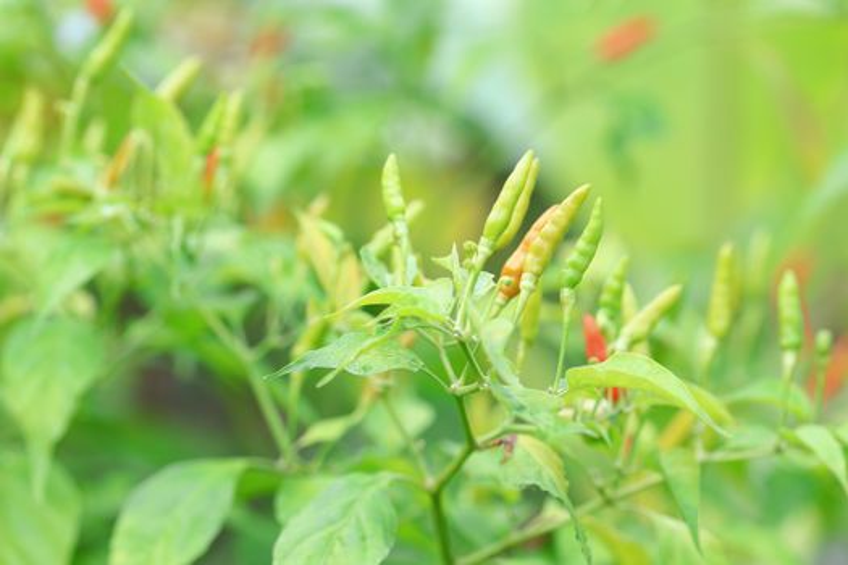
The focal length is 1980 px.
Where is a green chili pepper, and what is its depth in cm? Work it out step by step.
Location: (504, 209)
Edge pixels: (480, 267), (530, 150)
Apparent size = √((530 − 480)² + (267 − 150)²) = 127 px
Real size ≈ 4.1 cm
Depth = focal length × real size / apparent size = 1980 × 4.1 / 127 = 63.9 cm
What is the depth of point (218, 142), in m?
0.781
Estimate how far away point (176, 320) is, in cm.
85.3
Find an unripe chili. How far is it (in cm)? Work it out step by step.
Location: (549, 238)
Edge pixels: (520, 289), (585, 184)
Apparent size = √((585 − 520)² + (289 − 184)²) = 123 px
Real size ≈ 4.0 cm
Depth = focal length × real size / apparent size = 1980 × 4.0 / 123 = 64.4 cm
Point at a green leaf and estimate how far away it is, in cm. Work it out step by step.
Location: (638, 381)
Edge pixels: (570, 368), (722, 430)
Apparent size = √((722 − 570)² + (430 − 368)²) = 164 px
Real size ≈ 5.1 cm
Depth = focal length × real size / apparent size = 1980 × 5.1 / 164 = 61.6 cm
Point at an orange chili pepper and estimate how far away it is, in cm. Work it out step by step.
Location: (517, 260)
Edge pixels: (499, 301), (553, 205)
Apparent size = √((553 − 499)² + (301 − 205)²) = 110 px
Real size ≈ 3.6 cm
Depth = focal length × real size / apparent size = 1980 × 3.6 / 110 = 64.8 cm
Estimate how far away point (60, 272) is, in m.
0.766
